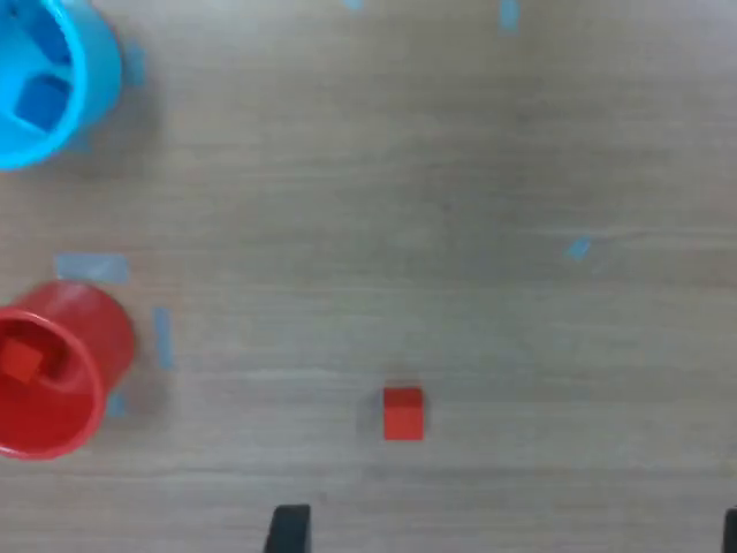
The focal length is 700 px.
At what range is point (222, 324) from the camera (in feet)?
1.509

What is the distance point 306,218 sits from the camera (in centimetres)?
43.7

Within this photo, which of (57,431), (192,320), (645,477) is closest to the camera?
(57,431)

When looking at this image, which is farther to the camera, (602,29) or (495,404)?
(495,404)

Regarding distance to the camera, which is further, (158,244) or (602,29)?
(158,244)

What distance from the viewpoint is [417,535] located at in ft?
1.672

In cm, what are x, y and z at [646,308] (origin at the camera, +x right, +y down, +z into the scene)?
(17.7, 1.9, 45.0)

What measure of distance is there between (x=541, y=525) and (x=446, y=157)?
27.3 centimetres

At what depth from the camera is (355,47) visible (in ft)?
1.329

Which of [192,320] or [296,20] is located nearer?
[296,20]

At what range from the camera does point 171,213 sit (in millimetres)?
438

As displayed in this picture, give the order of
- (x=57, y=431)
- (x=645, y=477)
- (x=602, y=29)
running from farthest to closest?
(x=645, y=477) → (x=57, y=431) → (x=602, y=29)

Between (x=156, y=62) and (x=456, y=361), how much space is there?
0.261 meters

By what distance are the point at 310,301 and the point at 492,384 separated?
5.25 inches

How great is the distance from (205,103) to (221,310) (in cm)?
13.1

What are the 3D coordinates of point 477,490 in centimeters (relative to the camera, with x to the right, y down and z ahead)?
(7.7, 14.8, 49.6)

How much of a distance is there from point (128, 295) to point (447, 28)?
0.257 m

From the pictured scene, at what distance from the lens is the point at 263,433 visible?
485 mm

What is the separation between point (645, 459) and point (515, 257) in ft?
0.569

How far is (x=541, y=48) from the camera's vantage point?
40.3 cm

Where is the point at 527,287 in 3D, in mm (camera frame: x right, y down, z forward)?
(102, 6, 447)

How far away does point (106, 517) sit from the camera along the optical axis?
511 mm

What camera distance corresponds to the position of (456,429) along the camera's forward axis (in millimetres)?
481
